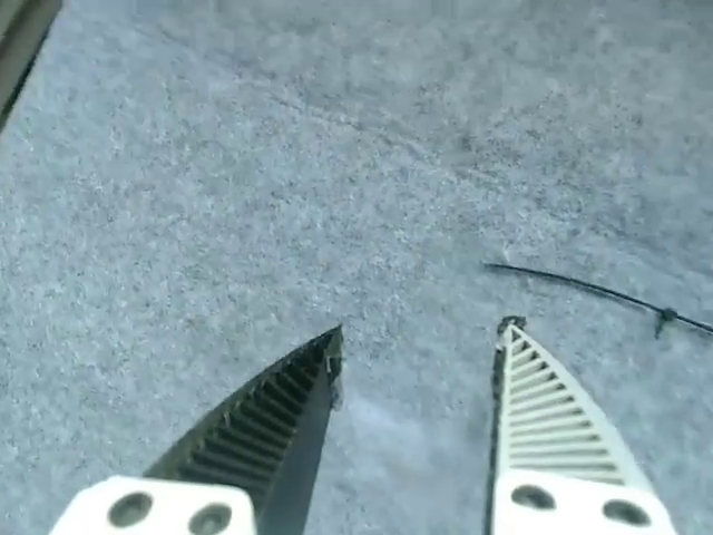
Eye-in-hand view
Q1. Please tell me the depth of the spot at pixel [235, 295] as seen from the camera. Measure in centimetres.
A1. 26.3 cm.

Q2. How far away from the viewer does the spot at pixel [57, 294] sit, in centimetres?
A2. 29.5 cm.

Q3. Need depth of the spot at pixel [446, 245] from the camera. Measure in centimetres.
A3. 23.5 cm.

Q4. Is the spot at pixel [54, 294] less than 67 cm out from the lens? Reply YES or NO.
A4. YES.

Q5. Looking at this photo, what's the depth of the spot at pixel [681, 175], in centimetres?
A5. 21.1 cm.

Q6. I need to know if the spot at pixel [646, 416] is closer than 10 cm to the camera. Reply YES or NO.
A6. NO.

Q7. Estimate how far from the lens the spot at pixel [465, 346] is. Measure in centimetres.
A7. 23.0 cm.

